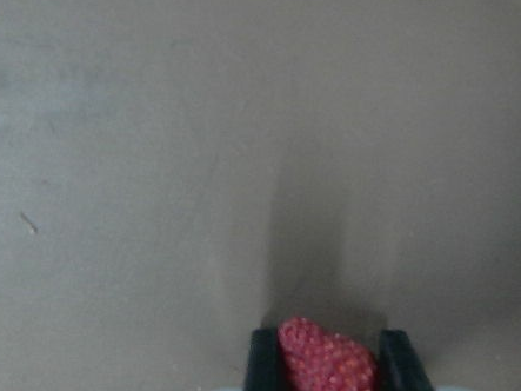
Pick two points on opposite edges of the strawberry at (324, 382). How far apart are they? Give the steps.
Actual size ≈ 2.2 cm
Edge pixels: (289, 386), (377, 377)
Apparent size = √((377 - 289)² + (386 - 377)²) = 88 px
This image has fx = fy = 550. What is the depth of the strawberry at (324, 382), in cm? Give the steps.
Depth = focal length · actual size / apparent size = 550 · 2.2 / 88 = 13.8 cm
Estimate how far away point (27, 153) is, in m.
0.141
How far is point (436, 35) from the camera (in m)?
0.136
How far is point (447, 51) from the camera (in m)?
0.137
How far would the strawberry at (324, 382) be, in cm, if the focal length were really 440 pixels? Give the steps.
Depth = focal length · actual size / apparent size = 440 · 2.2 / 88 = 11.0 cm
